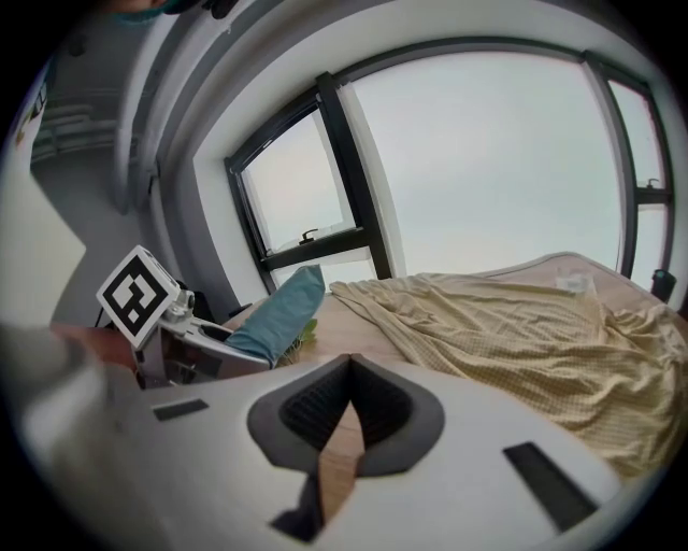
Point (420, 262) is at a depth of 806 millimeters.
The distance from the camera to point (489, 248) comes out to 640 millimeters.
The depth of the umbrella located at (273, 313) is 183 millimeters.
